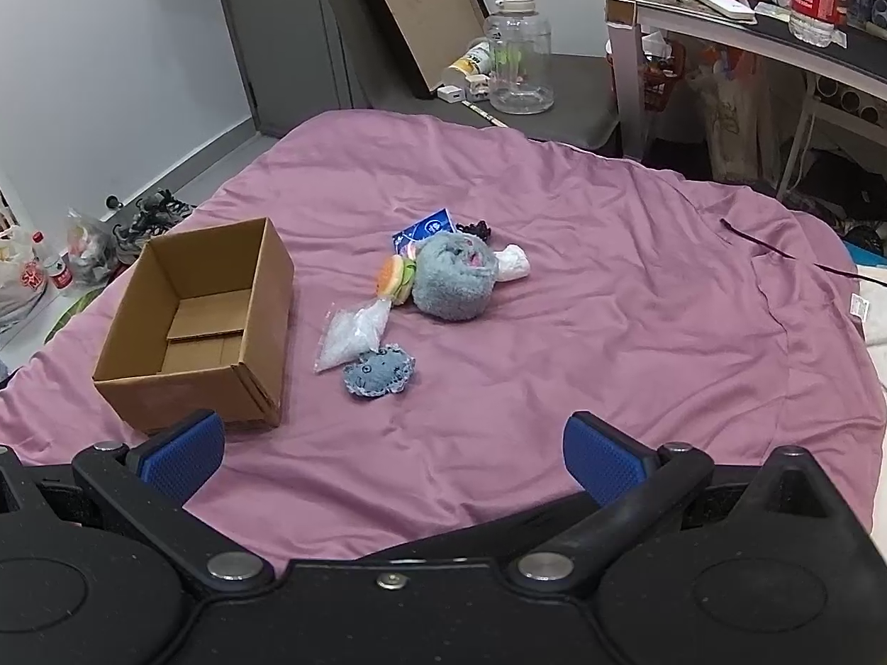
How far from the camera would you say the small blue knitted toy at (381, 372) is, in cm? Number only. 47.5
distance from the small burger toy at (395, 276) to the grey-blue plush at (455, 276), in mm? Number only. 72
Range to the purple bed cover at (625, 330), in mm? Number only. 481
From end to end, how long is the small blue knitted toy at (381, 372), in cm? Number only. 6.7
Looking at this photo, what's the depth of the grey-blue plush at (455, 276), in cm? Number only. 49.5
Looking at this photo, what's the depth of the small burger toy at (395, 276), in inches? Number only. 21.3
